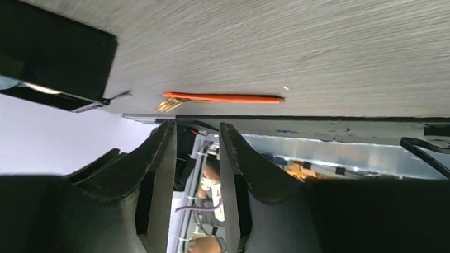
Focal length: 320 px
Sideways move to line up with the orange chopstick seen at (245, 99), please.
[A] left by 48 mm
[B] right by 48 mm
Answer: [B] right by 48 mm
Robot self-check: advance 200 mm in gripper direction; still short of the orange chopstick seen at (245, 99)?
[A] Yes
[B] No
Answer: [B] No
